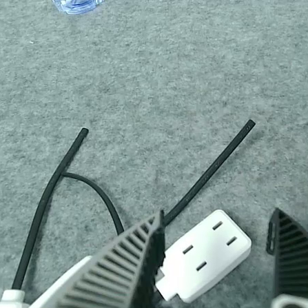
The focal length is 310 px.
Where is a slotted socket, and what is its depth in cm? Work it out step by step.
Position in the image: (207, 260)
Edge pixels: (161, 293), (237, 227)
Size in the image = sqrt((237 - 161)^2 + (293 - 227)^2) = 101 px
Physical size ≈ 5.7 cm
Depth = focal length * physical size / size in the image = 310 * 5.7 / 101 = 17.5 cm
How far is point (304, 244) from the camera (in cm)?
10.3
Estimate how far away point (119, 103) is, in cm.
27.1
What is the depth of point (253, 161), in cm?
22.5
